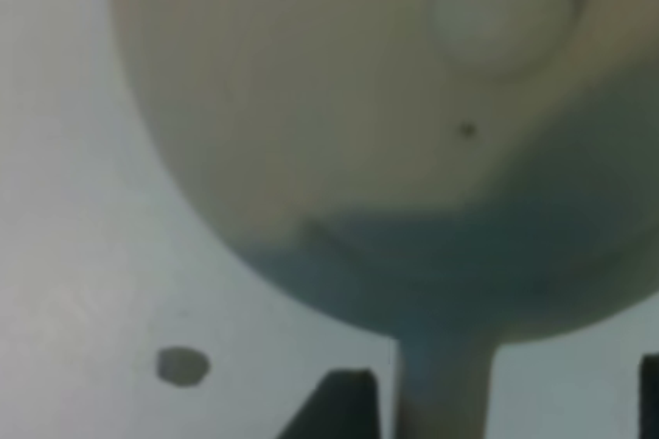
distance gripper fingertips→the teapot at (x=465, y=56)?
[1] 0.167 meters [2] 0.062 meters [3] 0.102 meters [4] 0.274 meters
2
